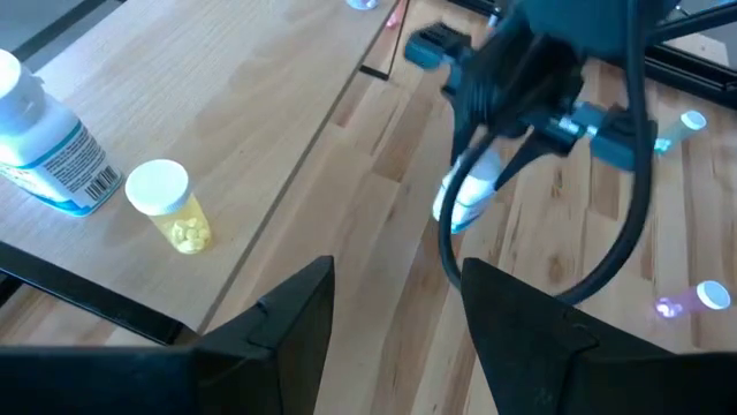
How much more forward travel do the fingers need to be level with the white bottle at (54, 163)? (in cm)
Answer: approximately 7.8 cm
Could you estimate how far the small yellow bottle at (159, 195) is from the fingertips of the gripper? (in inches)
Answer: approximately 4.7 in
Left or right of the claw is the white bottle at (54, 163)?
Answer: left
